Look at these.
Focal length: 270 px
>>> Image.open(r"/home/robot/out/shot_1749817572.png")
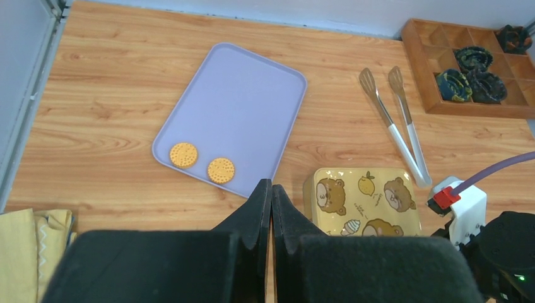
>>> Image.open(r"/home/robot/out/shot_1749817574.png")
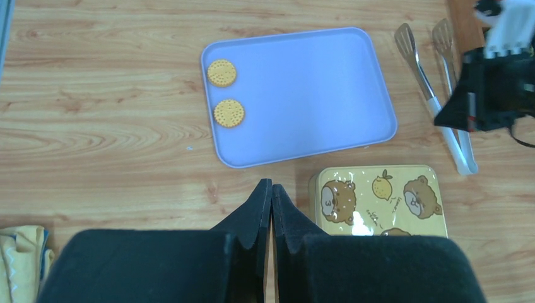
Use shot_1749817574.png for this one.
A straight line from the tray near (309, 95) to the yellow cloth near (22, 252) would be 17.8in long.
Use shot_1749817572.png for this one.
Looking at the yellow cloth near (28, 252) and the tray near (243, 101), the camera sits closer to the yellow cloth.
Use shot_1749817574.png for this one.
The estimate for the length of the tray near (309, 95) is 12.4in.
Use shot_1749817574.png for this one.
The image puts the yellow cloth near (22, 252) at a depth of 13.0in.
